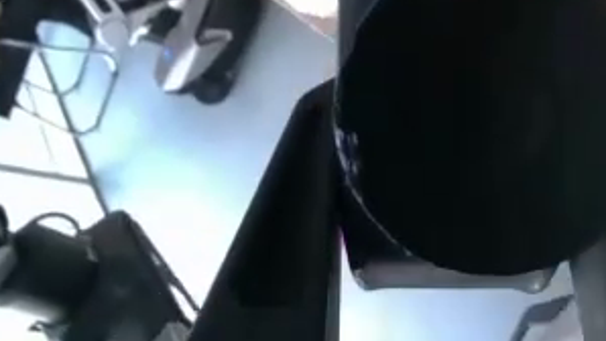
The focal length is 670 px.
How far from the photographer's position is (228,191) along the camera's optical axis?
7.210ft

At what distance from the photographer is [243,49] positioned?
2.259 metres

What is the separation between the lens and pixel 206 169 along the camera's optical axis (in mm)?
2339

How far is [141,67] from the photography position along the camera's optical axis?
3.032 metres

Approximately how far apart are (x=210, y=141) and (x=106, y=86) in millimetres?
1153

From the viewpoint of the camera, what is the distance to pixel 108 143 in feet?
10.223

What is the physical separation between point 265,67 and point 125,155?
1.013 m

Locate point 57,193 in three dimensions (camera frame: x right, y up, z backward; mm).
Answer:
(-1067, -99, -3116)

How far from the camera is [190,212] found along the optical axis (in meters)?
2.366

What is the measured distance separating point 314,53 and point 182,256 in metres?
0.862

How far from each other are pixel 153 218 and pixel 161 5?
2.645ft

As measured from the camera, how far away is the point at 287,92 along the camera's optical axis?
2.055 metres

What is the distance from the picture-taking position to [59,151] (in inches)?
132.33

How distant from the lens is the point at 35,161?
3.280 m

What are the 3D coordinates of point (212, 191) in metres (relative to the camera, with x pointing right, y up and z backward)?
(-0.289, -0.069, -2.281)

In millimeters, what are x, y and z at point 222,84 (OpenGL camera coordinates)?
(-256, 289, -2257)
